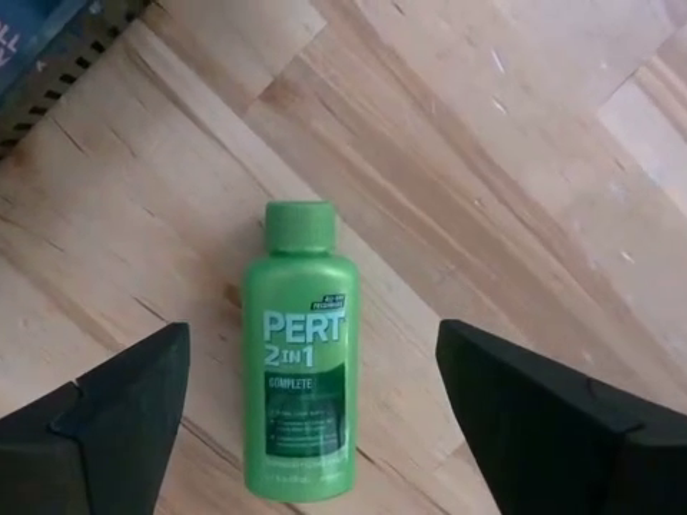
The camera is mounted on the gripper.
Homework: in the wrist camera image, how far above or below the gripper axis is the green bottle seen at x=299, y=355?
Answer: 0.022 meters down
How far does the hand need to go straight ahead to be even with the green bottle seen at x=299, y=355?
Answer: Around 0.028 meters
